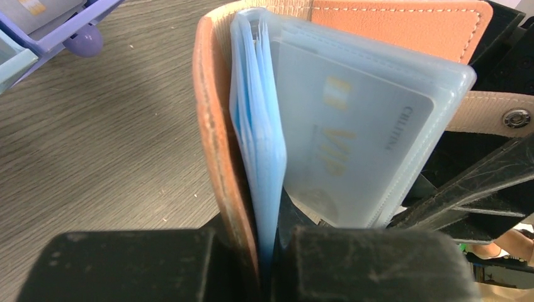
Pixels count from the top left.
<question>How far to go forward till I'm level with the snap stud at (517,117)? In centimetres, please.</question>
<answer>1 cm more.</answer>
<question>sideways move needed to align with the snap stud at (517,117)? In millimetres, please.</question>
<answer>118 mm right.</answer>
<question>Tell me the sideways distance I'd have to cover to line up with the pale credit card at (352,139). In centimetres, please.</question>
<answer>Estimate: 3 cm right.</answer>
